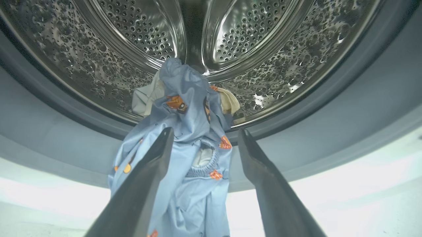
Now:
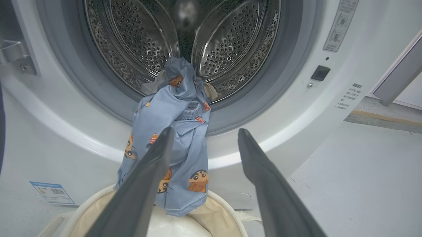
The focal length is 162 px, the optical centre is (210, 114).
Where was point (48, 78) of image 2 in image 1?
out of view
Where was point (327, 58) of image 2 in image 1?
out of view
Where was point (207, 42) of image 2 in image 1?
[224, 18]
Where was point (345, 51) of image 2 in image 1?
out of view
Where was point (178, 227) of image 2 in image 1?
out of view
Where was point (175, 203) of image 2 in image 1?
out of view
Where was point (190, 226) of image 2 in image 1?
out of view
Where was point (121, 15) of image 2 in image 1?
out of view
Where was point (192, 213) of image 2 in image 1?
out of view
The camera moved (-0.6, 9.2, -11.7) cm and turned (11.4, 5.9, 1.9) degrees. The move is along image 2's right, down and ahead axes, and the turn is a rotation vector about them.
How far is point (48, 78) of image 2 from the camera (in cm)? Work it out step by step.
Match in image 1: out of view, so can't triangulate
Depth by eye ≈ 21.4 cm
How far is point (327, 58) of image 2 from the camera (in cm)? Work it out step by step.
Match in image 1: out of view, so can't triangulate
Depth by eye ≈ 23.2 cm
